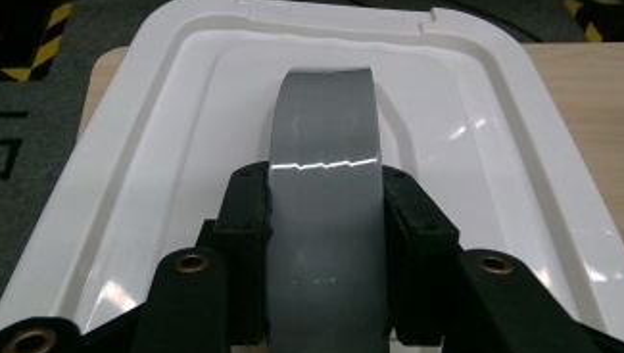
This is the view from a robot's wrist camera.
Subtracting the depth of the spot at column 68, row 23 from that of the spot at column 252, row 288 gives -1.160 metres.
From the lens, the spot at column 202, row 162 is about 0.181 metres away.
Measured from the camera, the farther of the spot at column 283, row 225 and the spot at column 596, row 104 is the spot at column 596, row 104.
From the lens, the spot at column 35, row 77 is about 1.107 metres away.
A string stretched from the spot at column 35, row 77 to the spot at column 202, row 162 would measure 1.205 metres.
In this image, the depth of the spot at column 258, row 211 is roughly 0.083 metres.
